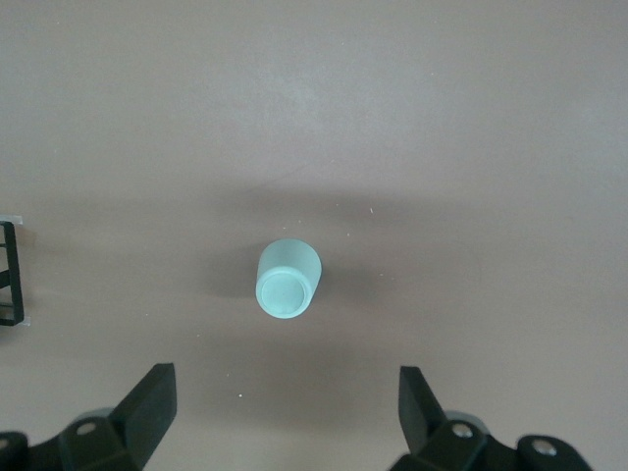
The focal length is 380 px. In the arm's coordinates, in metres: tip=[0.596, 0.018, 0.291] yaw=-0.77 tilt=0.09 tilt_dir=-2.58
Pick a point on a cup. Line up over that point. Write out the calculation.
Cup: at (286, 280)
Going straight down, the gripper lands at: (309, 237)
Error right in the picture ≈ -0.022 m
Error up in the picture ≈ -0.027 m
Picture right, in the arm's axes = (cos(yaw), sin(yaw)) = (cos(-0.77), sin(-0.77)) = (0.718, -0.696)
Picture up, in the arm's axes = (-sin(yaw), cos(yaw)) = (0.696, 0.718)
Move = error right × picture right + error up × picture up = -0.022 × (0.718, -0.696) + (-0.027) × (0.696, 0.718) = (-0.035, -0.004) m
Target = tip + move = (0.596, 0.018) + (-0.035, -0.004) = (0.561, 0.014) m
Length of the move = √((-0.035)² + (-0.004)²) = 0.035 m
Already lined up (within 0.02 m)? 0.035 ≥ 0.02, so no
